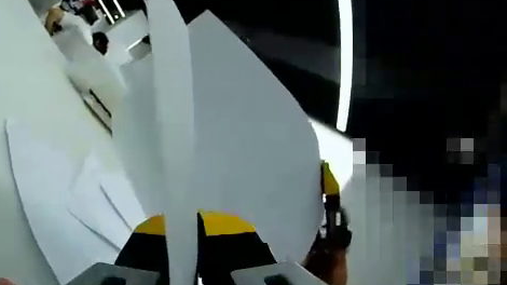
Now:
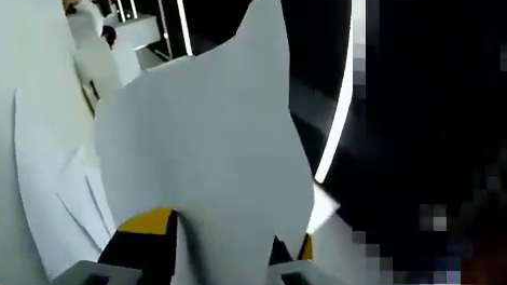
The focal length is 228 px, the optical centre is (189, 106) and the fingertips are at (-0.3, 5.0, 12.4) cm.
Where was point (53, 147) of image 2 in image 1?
[59, 164]
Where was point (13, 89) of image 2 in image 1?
[3, 120]
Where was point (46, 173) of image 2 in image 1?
[53, 191]
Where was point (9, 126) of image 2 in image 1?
[5, 156]
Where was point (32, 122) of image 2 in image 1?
[30, 146]
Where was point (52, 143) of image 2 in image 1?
[56, 160]
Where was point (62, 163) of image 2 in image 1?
[70, 178]
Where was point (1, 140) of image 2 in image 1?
out of view
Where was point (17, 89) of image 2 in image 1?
[8, 119]
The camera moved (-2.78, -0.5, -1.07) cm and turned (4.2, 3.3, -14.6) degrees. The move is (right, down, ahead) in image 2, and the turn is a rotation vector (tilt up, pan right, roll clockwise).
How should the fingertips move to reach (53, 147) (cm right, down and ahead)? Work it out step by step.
Match in image 1: (59, 164)
Lens distortion: too large to triangulate
Estimated depth ≈ 25.4 cm
Right of the camera ≈ -17.6 cm
Down from the camera ≈ 5.3 cm
From the fingertips = (right, down, depth) - fingertips = (-17.6, 5.3, 25.4) - (-0.3, 5.0, 12.4) = (-17.3, 0.3, 13.0) cm
Between the fingers? no
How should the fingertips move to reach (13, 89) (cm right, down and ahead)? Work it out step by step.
Match in image 1: (3, 120)
Lens distortion: too large to triangulate
Estimated depth ≈ 18.7 cm
Right of the camera ≈ -18.5 cm
Down from the camera ≈ -1.8 cm
From the fingertips = (right, down, depth) - fingertips = (-18.5, -1.8, 18.7) - (-0.3, 5.0, 12.4) = (-18.2, -6.8, 6.3) cm
Between the fingers? no
